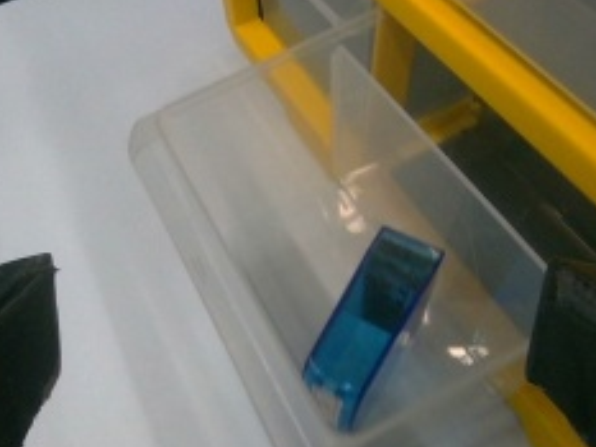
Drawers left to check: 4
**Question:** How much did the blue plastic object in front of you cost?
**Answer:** Can't tell from the photo.

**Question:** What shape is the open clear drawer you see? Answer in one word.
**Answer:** Rectangular

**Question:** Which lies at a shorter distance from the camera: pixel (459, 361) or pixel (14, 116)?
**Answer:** pixel (459, 361)

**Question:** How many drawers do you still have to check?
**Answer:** I still have 4 drawers to check.

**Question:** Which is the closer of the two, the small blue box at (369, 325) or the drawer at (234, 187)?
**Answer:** the small blue box

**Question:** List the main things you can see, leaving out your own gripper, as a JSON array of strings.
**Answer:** ["blue plastic object", "clear plastic drawer", "yellow cabinet frame", "white surface"]

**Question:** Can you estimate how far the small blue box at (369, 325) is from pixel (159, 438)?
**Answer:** 11.0 cm

